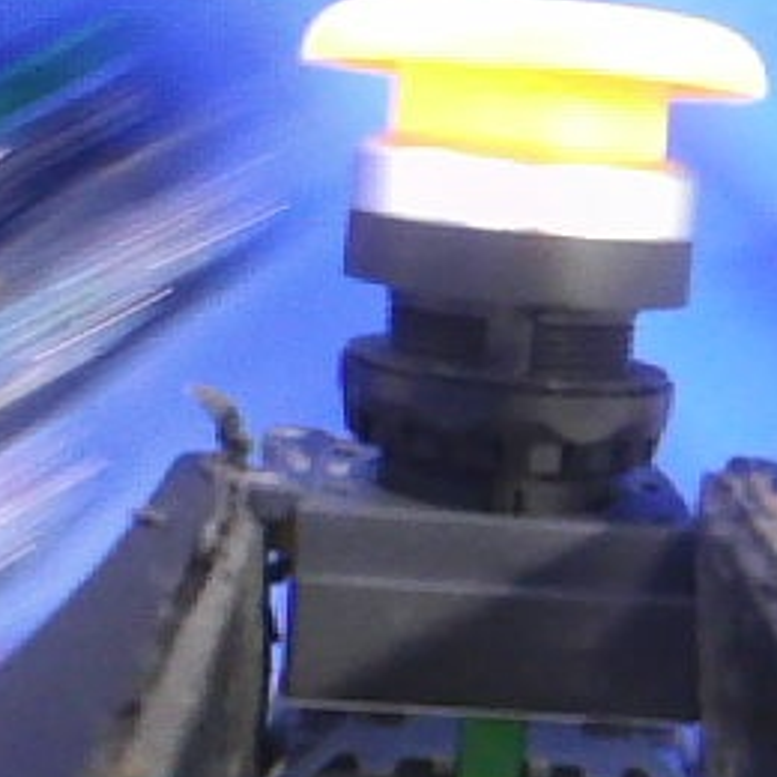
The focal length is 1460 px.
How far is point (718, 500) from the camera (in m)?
0.10
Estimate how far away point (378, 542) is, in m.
0.10
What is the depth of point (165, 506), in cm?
9.7
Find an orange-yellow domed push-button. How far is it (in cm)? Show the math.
Pixel: (521, 79)
Edges: (302, 59), (761, 97)
Apparent span = √((761 - 302)² + (97 - 59)²) = 461 px
Actual span ≈ 3.3 cm
Distance = focal length · actual span / apparent span = 1460 · 3.3 / 461 = 10.5 cm
